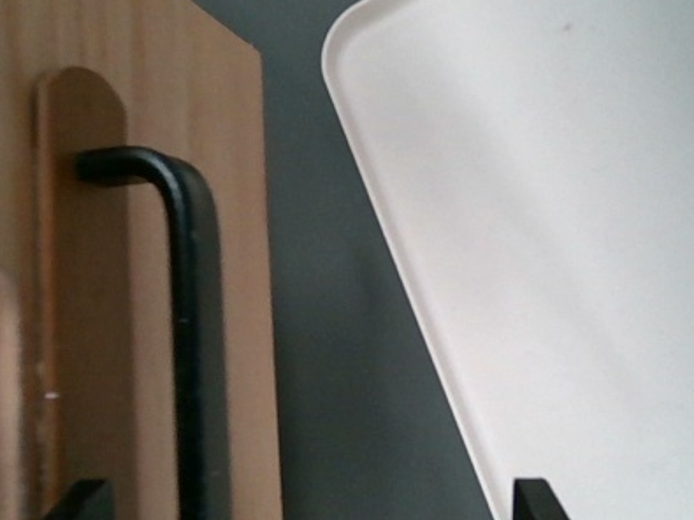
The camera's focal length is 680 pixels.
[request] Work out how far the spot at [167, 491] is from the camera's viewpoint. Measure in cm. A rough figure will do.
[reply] 18 cm.
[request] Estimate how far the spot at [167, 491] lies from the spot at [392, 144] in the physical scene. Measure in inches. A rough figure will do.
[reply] 11 in.
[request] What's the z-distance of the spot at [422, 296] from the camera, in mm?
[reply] 397 mm.
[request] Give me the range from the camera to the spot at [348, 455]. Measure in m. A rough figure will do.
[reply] 0.41 m.
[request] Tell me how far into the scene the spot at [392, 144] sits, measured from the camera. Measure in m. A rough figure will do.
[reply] 0.41 m.
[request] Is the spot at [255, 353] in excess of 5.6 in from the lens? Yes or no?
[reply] Yes.
